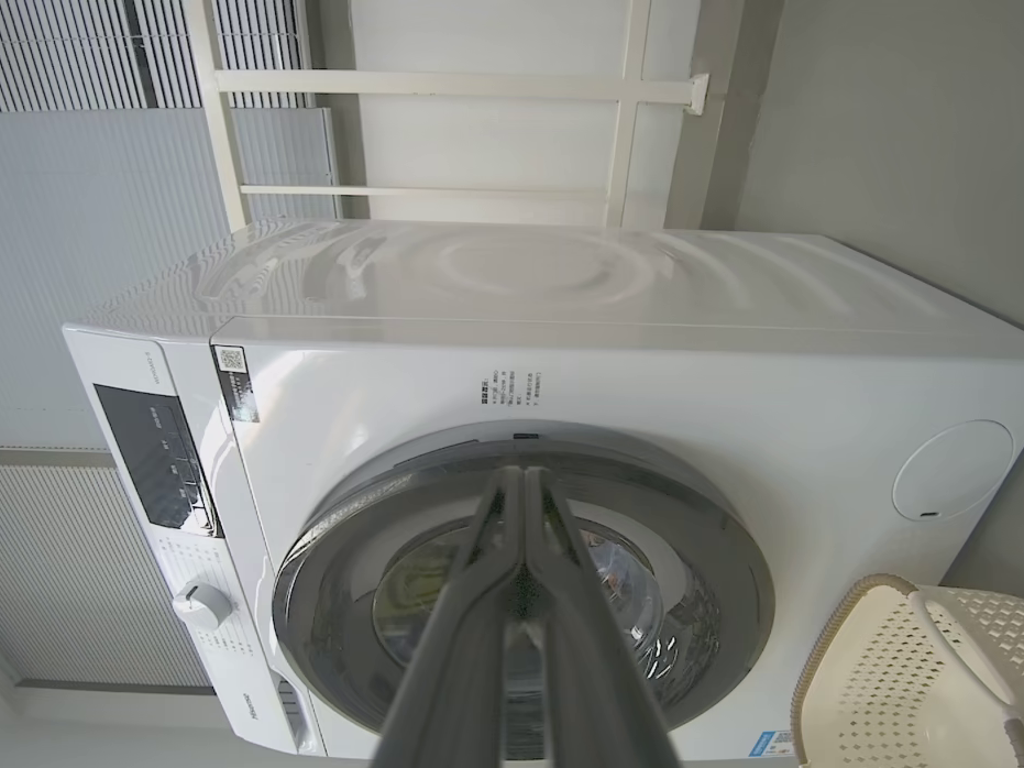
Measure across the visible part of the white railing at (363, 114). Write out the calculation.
Real size ≈ 81.5 cm
Edge pixels: (205, 114), (636, 114)
Size in pixels = 636 - 205 = 431 px
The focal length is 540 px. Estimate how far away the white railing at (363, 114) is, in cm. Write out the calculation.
Depth = focal length × real size / size in pixels = 540 × 81.5 / 431 = 102.1 cm
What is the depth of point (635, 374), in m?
0.420
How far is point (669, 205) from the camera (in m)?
1.124
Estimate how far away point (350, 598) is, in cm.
47.8
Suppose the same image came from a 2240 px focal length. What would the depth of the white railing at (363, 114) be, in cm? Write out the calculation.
Depth = focal length × real size / size in pixels = 2240 × 81.5 / 431 = 423.6 cm
